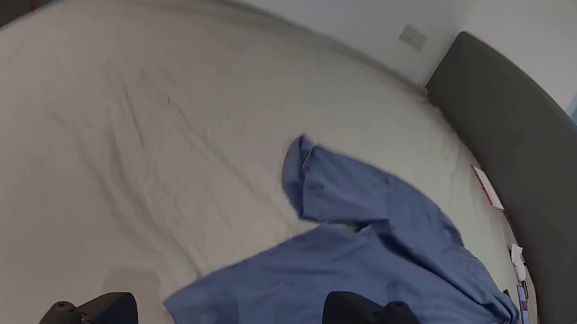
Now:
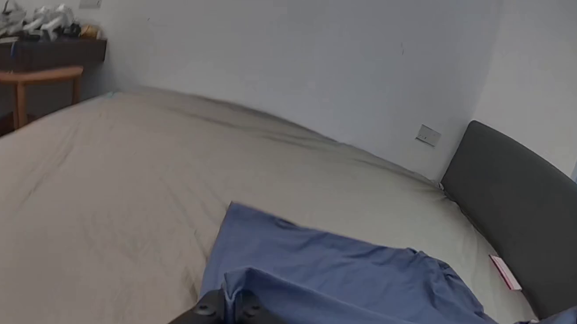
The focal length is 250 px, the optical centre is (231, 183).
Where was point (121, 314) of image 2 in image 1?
[42, 172]
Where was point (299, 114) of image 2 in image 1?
[272, 3]
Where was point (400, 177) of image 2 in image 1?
[380, 73]
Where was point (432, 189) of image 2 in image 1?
[415, 90]
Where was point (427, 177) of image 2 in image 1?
[411, 78]
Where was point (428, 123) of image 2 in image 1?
[413, 24]
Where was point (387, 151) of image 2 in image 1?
[368, 47]
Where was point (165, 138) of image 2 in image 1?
[118, 24]
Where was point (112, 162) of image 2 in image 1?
[59, 49]
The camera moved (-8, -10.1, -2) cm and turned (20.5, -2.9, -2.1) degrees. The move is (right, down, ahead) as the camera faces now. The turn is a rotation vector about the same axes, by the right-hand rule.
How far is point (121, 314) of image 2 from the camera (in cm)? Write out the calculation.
In image 1: (42, 172)
Lens distortion: too large to triangulate
Depth ~ 27.7 cm
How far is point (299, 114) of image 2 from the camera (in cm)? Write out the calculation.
In image 1: (272, 3)
Lens distortion: too large to triangulate
Depth ~ 127.7 cm
